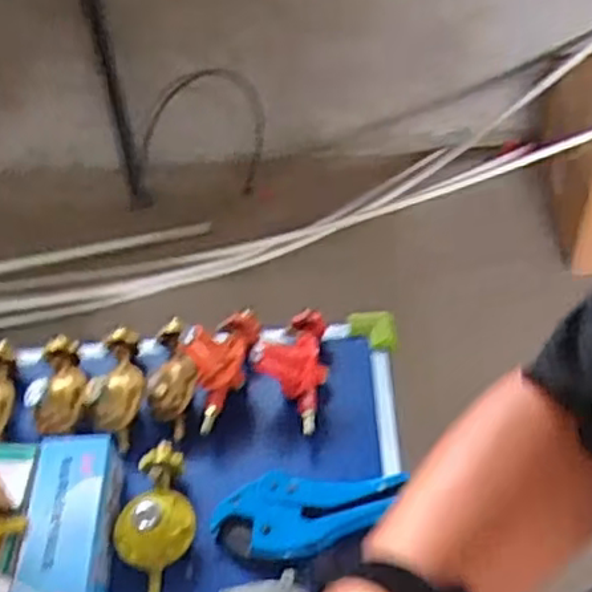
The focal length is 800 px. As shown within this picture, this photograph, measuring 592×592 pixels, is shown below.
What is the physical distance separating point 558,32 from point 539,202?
1.586 feet

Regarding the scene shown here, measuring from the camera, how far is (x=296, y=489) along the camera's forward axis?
32.45 inches

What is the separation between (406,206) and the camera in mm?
1943

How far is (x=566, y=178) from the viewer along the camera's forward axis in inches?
78.85

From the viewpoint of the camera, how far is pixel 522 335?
7.403 ft

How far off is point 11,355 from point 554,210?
1.489 metres

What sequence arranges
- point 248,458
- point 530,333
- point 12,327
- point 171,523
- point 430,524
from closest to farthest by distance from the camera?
point 430,524
point 171,523
point 248,458
point 12,327
point 530,333

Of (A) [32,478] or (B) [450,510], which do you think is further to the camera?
(A) [32,478]

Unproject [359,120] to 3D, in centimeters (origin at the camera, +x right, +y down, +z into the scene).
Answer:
(16.4, -43.8, 218.6)

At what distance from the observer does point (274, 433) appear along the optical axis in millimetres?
894

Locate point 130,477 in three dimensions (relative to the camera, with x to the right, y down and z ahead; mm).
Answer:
(-185, 203, 875)

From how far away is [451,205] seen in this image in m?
1.973

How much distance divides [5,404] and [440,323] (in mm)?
1469

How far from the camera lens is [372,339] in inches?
38.03

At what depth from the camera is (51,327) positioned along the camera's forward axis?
6.562 feet

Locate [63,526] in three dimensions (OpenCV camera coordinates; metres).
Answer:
(-0.229, 0.226, 0.760)

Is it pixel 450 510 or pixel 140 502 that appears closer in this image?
pixel 450 510

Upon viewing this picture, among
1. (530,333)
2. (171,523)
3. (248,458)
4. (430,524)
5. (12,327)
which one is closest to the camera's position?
(430,524)

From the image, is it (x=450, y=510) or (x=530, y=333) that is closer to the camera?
(x=450, y=510)

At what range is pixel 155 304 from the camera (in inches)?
79.09

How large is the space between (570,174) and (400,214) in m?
0.425

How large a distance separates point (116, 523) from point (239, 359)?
231 millimetres

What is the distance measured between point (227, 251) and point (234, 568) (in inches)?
49.17
